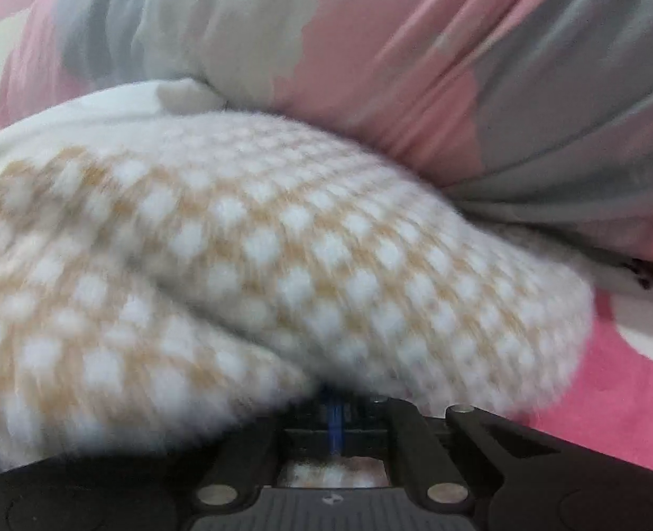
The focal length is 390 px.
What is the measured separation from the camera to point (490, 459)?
0.06m

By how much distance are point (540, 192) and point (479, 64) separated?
0.08 meters

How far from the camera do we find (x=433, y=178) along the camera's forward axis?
0.600ft

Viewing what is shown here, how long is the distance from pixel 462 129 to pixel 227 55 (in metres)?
0.10

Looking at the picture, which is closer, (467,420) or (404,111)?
(467,420)

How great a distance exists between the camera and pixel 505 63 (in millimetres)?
120

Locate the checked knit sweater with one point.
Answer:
(241,251)

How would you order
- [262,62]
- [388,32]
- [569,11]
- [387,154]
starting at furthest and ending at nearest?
[387,154] → [262,62] → [388,32] → [569,11]

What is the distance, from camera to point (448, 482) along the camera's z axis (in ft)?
0.19

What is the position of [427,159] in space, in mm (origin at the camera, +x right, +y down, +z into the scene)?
(46, -49, 173)

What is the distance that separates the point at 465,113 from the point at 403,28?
4.3 cm

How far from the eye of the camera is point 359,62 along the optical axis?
13.8cm

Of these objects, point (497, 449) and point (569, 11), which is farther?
point (569, 11)

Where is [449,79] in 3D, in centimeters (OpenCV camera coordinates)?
(4.6, -7.1, 13.4)

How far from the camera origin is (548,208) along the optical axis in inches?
6.91

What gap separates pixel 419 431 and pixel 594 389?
5.39 inches

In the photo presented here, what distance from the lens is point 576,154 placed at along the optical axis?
0.14 m

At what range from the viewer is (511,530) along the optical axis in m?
0.04
